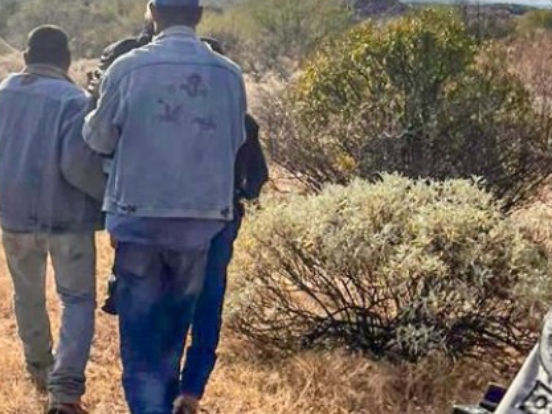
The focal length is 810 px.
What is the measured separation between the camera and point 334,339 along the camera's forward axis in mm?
5109

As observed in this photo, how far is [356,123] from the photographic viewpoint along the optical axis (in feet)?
24.3

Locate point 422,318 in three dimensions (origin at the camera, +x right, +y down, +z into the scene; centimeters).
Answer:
(87, 65, 481)

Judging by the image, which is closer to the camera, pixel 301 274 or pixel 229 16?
pixel 301 274

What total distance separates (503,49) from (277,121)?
367cm

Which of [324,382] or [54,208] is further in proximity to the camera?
[324,382]

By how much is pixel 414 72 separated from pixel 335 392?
12.6ft

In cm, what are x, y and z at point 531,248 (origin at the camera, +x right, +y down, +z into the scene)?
(153, 24, 486)

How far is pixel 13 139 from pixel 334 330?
7.66 ft

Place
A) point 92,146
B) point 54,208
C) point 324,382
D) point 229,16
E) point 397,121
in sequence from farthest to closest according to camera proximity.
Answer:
point 229,16
point 397,121
point 324,382
point 54,208
point 92,146

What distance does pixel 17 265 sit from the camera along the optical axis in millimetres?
4089

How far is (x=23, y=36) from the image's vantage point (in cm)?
3225

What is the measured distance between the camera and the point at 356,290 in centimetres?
508

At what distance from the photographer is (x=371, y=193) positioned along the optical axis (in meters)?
5.06

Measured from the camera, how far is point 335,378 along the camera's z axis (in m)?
4.61

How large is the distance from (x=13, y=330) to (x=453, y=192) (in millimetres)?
3045

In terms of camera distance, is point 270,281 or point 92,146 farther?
point 270,281

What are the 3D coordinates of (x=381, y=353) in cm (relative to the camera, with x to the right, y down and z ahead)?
(64, 88, 493)

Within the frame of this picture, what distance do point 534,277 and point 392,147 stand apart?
8.90 ft

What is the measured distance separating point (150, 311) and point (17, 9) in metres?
35.9

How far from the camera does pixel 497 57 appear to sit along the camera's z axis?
27.5 ft

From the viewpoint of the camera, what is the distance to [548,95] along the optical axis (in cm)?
1031

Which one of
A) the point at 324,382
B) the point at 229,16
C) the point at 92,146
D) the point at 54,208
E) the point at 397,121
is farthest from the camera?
the point at 229,16
